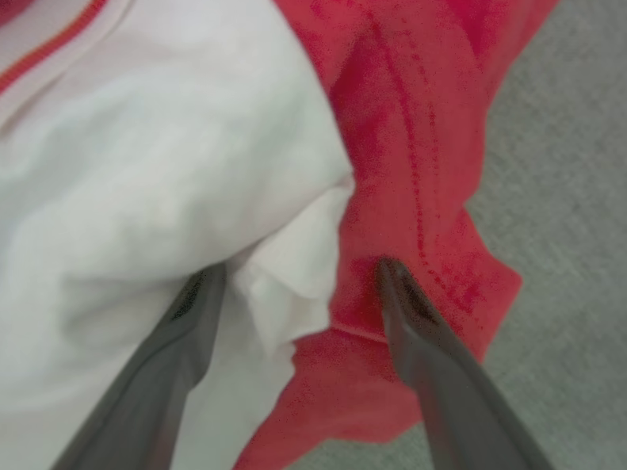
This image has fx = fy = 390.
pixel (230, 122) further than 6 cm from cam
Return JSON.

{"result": true}

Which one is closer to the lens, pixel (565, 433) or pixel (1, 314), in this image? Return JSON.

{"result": "pixel (1, 314)"}

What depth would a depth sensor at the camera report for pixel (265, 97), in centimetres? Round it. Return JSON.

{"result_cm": 8}

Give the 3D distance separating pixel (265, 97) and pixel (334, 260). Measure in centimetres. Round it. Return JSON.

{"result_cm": 4}

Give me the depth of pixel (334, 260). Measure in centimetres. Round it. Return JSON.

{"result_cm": 9}

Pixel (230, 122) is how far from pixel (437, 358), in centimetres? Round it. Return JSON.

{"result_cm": 6}

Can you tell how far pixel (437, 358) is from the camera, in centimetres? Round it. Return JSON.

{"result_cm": 8}

